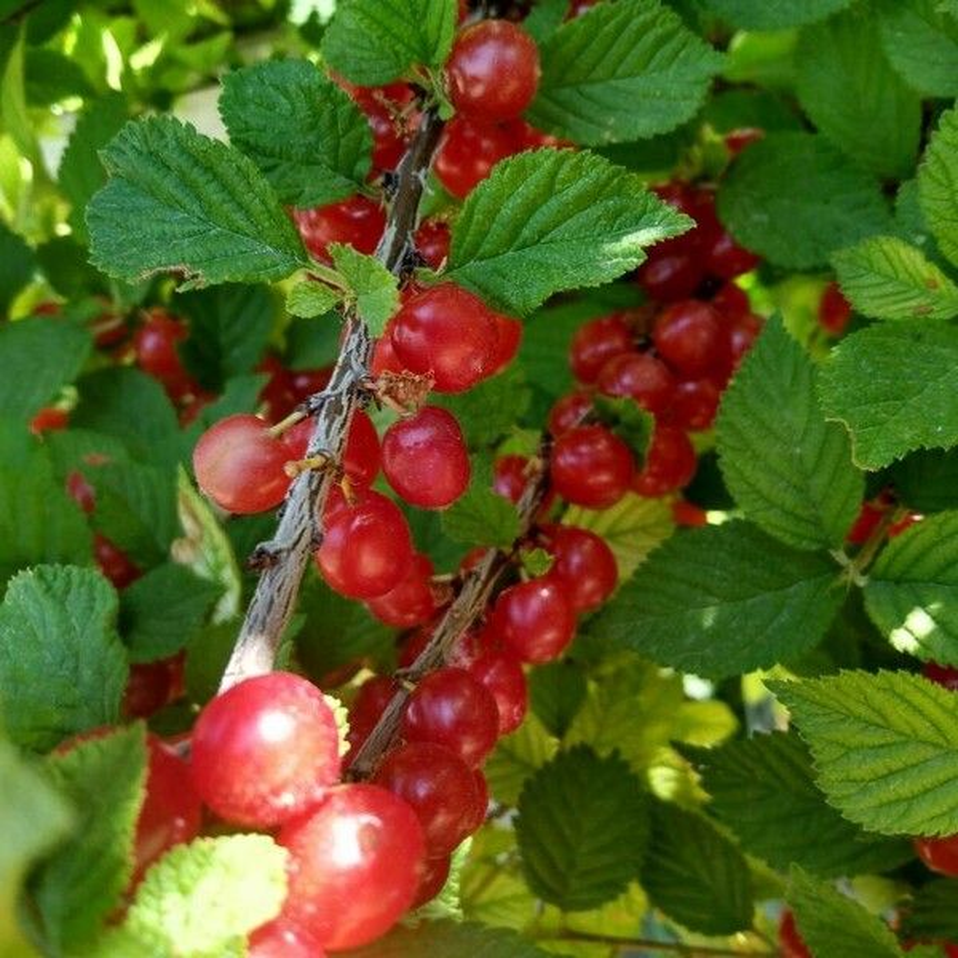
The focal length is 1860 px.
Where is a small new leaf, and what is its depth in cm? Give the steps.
Location: (554, 227)
Edge pixels: (452, 253), (682, 214)
Size in the image = √((682 - 452)² + (253 - 214)²) = 233 px
Physical size ≈ 3.3 cm
Depth = focal length × physical size / size in the image = 1860 × 3.3 / 233 = 26.3 cm
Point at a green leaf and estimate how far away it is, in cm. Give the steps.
Location: (722, 602)
Edge pixels: (594, 621), (840, 589)
Size in the image = √((840 - 594)² + (621 - 589)²) = 248 px
Physical size ≈ 4.2 cm
Depth = focal length × physical size / size in the image = 1860 × 4.2 / 248 = 31.5 cm
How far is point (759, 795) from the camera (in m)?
0.335
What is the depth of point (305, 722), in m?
0.225
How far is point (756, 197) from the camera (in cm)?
36.1
